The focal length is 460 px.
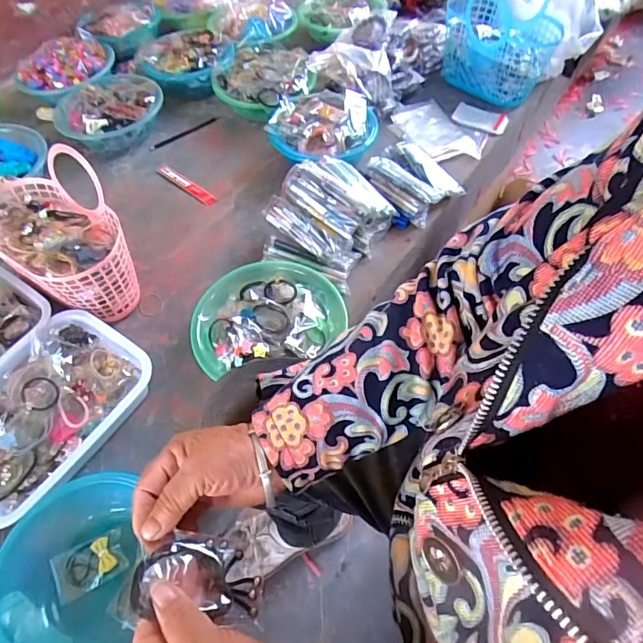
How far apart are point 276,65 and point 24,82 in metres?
0.649

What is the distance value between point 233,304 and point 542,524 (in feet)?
2.134

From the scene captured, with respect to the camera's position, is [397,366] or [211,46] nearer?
[397,366]

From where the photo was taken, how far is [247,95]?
3.525 feet

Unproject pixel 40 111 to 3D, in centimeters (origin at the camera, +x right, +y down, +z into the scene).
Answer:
(-72.2, -54.1, 118.8)

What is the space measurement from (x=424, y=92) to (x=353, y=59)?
0.203 meters

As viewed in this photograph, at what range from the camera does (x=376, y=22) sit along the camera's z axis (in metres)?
1.127

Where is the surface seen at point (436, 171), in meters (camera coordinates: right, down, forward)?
(0.240, -0.314, 0.966)

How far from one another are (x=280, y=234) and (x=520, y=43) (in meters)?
0.728

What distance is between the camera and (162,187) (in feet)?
3.333

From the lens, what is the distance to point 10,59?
4.376 ft

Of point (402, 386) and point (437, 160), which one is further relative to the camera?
point (437, 160)

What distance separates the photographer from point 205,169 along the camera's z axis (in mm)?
1040

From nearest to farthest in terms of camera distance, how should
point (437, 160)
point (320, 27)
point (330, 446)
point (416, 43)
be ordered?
point (330, 446)
point (437, 160)
point (416, 43)
point (320, 27)

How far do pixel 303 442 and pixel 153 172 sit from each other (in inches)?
35.59

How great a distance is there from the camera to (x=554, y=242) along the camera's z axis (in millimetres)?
275

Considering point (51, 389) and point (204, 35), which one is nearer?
point (51, 389)

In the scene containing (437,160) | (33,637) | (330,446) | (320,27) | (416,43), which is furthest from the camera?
(320,27)

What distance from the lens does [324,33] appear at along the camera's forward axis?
1.280m

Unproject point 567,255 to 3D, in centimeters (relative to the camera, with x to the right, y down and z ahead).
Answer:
(12.6, -3.4, 23.7)

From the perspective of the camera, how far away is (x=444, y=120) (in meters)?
1.098

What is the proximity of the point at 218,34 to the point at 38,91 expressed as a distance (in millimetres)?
477

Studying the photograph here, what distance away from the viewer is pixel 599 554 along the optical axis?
12.5 centimetres
